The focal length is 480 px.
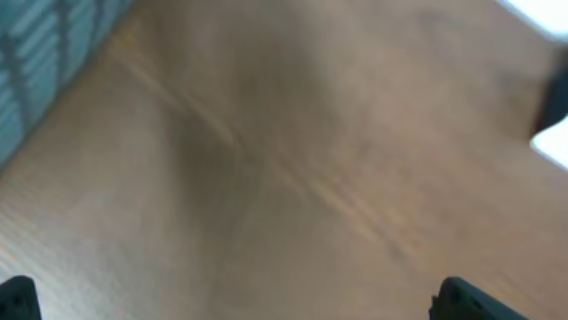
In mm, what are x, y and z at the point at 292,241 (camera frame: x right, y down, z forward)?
(6, 71, 433)

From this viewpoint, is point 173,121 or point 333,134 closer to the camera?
point 173,121

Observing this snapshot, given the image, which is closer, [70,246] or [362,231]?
[70,246]

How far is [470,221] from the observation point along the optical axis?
0.51 meters

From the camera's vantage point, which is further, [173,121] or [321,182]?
[321,182]

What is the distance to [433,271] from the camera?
0.48 m

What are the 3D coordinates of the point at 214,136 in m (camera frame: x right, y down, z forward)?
(-0.062, -0.021, 0.427)

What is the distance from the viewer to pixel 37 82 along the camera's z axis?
26.4 cm

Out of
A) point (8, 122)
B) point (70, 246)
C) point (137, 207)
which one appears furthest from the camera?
point (137, 207)

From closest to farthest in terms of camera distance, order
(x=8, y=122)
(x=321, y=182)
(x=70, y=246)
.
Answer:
(x=8, y=122)
(x=70, y=246)
(x=321, y=182)

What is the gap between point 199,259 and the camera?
1.310 ft

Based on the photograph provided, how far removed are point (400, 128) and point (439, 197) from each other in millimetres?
77

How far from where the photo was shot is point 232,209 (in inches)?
16.49

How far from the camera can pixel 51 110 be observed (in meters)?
0.38

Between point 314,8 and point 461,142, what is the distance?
0.682 ft

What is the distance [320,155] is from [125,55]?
20.0cm

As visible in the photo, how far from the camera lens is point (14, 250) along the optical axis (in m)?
0.35

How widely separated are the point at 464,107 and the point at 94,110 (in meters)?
0.38

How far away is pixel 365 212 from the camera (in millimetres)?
465

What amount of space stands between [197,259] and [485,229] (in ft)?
0.97

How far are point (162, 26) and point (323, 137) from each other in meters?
0.18

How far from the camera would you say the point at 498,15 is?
0.59m

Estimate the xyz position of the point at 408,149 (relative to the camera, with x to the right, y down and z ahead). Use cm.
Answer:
(12.3, -1.1, 49.9)
